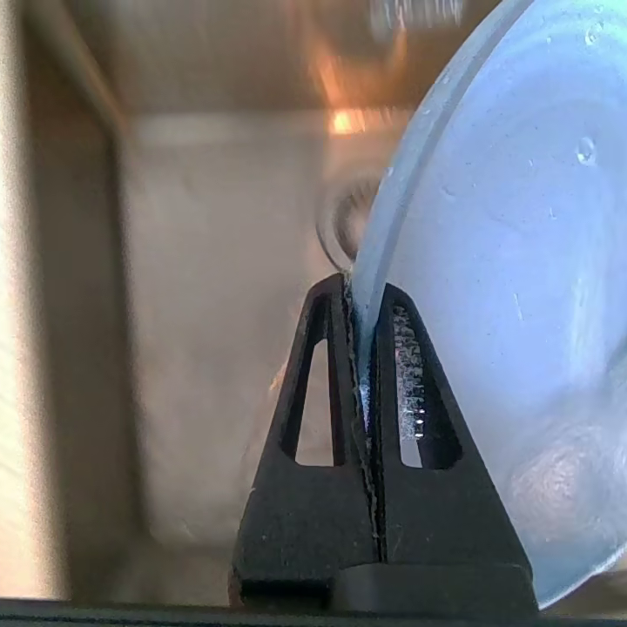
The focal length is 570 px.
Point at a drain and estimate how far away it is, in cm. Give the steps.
Pixel: (343, 216)
Endpoints: (329, 260), (355, 177)
Size in pixels = sqrt((355 - 329)^2 + (260 - 177)^2) = 87 px
Actual size: about 8.3 cm
Distance from the camera = focal length * actual size / size in pixels = 570 * 8.3 / 87 = 54.4 cm
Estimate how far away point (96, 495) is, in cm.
36.7
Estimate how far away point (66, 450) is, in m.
0.319
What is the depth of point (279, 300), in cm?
52.2
